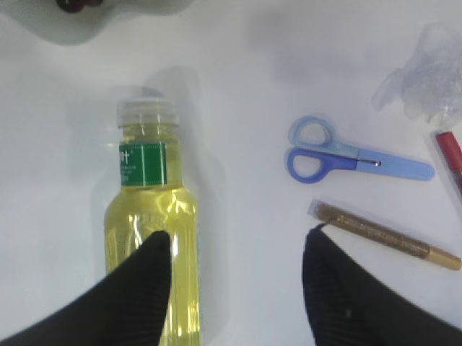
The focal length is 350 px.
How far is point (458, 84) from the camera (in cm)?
29.2
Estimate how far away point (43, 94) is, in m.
0.27
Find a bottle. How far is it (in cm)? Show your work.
Position in the image: (153, 202)
Opposite edges: (105, 223), (196, 221)
Size in pixels = sqrt((196 - 105)**2 + (223 - 221)**2) = 91 px
Real size ~ 5.7 cm
Depth = focal length * real size / size in pixels = 350 * 5.7 / 91 = 21.9 cm
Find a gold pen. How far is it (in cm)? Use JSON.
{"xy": [329, 214], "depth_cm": 28.2}
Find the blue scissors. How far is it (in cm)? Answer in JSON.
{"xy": [336, 155], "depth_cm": 28.4}
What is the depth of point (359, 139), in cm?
29.2
